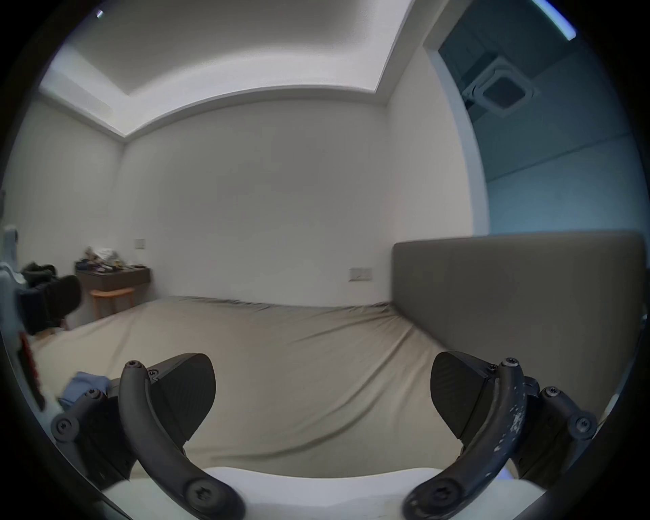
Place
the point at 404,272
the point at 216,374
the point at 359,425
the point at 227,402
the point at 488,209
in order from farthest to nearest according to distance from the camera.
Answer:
the point at 404,272, the point at 488,209, the point at 216,374, the point at 227,402, the point at 359,425

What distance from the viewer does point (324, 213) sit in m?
1.418

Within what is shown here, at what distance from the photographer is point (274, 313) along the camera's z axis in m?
1.262

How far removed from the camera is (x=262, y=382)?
1.858 ft

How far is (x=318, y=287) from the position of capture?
1.453 m

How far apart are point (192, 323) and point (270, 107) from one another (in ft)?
6.054

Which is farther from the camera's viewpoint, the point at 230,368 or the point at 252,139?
the point at 252,139

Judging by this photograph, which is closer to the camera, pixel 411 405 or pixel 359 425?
pixel 359 425

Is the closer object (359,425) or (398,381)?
(359,425)

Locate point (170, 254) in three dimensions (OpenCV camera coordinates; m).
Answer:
(-1.441, -0.054, 1.404)

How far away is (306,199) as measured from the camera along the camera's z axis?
140.7 cm

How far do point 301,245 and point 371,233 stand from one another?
21.58 inches

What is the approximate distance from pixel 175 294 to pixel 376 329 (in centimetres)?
175.1

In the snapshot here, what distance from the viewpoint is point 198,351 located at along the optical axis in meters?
0.684

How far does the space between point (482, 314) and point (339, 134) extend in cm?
157.7

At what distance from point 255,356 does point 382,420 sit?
0.569 meters

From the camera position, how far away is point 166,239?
4.566 ft

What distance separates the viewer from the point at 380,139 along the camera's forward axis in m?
1.390

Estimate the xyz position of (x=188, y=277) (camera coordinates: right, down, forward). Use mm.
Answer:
(-1222, 153, 1425)

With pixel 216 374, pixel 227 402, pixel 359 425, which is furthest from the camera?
pixel 216 374

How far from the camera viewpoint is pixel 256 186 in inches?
54.60

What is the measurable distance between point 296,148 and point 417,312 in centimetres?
146.1

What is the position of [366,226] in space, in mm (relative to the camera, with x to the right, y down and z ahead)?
(319, -260, 1433)
